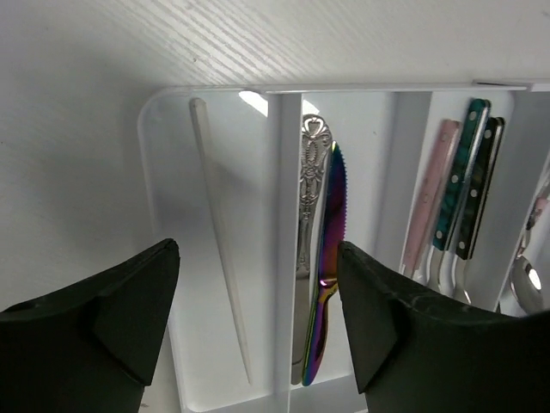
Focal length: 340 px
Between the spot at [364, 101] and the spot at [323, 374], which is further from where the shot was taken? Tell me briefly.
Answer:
The spot at [323, 374], by depth.
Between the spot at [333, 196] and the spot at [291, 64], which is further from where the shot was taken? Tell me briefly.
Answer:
The spot at [333, 196], by depth.
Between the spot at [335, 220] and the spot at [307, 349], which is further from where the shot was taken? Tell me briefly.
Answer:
The spot at [307, 349], by depth.
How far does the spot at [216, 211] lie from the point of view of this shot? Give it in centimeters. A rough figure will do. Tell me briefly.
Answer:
About 22 centimetres from the camera.
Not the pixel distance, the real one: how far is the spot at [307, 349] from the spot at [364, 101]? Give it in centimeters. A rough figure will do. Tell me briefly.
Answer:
About 20 centimetres, straight-line.
